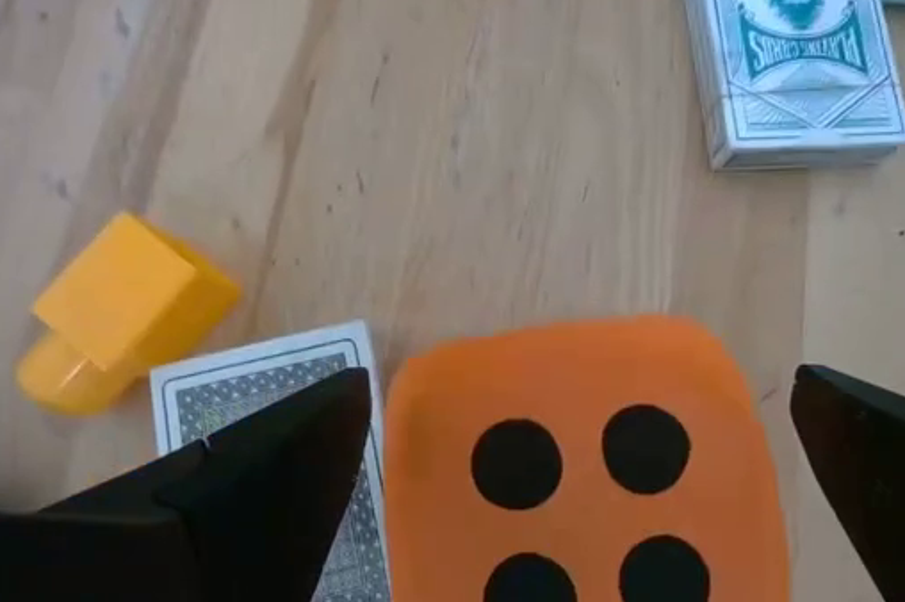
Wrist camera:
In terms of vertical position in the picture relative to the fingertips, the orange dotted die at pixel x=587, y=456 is further down.
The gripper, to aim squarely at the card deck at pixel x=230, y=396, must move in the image down.
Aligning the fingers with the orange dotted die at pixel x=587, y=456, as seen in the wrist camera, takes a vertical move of 1.2 cm down.
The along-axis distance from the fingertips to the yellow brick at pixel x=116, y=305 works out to 5.2 cm.
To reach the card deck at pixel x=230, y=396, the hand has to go left.
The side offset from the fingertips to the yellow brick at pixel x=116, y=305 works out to 12.6 cm left.
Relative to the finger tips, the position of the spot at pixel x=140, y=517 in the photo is lower.
